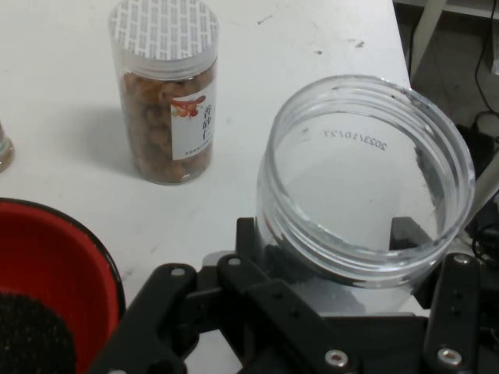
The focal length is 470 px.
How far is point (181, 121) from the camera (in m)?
0.301
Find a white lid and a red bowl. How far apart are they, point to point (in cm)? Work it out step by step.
White lid: at (165, 39), depth ≈ 27.0 cm
Red bowl: at (54, 261), depth ≈ 27.2 cm
Gap across the image ≈ 14.2 cm
Depth gap = 27.2 - 27.0 = 0.2 cm
Straight-line distance = √(gap across the image² + depth gap²) = √(14.2² + 0.2²) = 14.2 cm
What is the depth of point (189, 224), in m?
0.337
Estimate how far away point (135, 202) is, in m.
0.344
